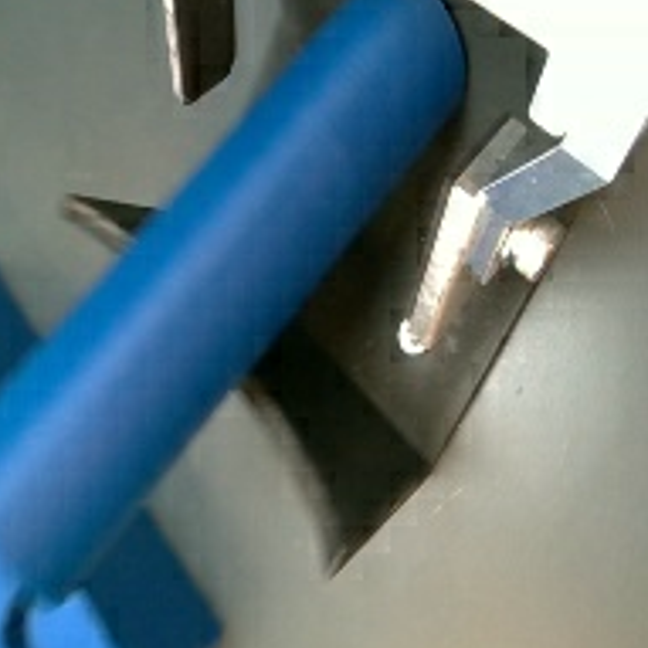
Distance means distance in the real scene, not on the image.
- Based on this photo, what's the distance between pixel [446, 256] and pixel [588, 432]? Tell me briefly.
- It comes to 76 millimeters.
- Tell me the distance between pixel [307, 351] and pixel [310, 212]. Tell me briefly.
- Around 64 millimeters, point to point.
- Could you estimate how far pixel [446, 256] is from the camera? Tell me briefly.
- Close to 125 millimeters.
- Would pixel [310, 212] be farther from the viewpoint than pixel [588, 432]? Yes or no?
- No
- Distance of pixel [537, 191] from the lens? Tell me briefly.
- 107 millimeters or so.
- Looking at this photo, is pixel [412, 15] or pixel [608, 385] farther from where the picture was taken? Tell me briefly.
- Pixel [608, 385] is more distant.
